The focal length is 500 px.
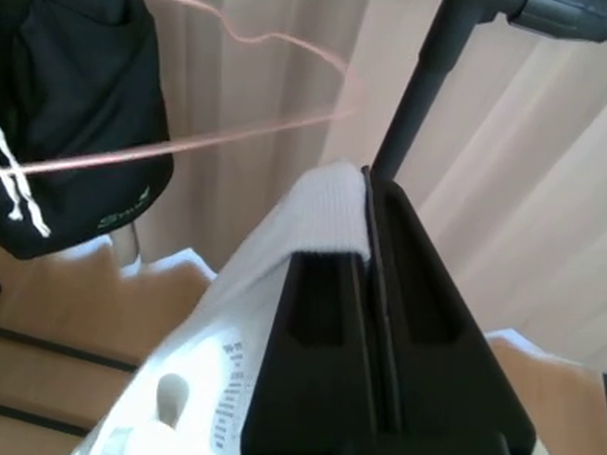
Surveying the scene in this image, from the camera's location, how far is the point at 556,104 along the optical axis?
0.765m

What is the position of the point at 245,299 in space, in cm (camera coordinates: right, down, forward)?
(-1.4, 1.7, 12.3)

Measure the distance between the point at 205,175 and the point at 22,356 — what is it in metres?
0.625

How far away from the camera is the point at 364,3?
692mm

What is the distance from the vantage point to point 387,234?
105 millimetres

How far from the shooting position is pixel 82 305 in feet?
4.237

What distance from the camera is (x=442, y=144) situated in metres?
0.897

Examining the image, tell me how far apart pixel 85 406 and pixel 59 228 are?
0.693 m

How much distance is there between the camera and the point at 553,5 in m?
0.244

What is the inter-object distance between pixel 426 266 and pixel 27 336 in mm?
1339

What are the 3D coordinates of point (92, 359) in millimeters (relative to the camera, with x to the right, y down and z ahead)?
(-504, 315, 1223)

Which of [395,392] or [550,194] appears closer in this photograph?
[395,392]

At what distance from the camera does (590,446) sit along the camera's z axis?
1.291m

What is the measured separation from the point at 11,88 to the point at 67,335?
928 mm

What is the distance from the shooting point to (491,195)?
0.966 meters

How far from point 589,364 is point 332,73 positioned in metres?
1.129

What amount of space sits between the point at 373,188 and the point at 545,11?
193mm

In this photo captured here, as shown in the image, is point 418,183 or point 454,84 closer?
point 454,84

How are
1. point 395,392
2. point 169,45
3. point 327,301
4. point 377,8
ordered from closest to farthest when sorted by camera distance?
point 395,392, point 327,301, point 377,8, point 169,45

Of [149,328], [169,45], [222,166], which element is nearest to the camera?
[169,45]

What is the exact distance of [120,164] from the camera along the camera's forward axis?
622 millimetres

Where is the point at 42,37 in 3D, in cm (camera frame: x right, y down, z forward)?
(-23.3, -17.0, 44.7)

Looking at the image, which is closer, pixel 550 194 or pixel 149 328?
pixel 550 194
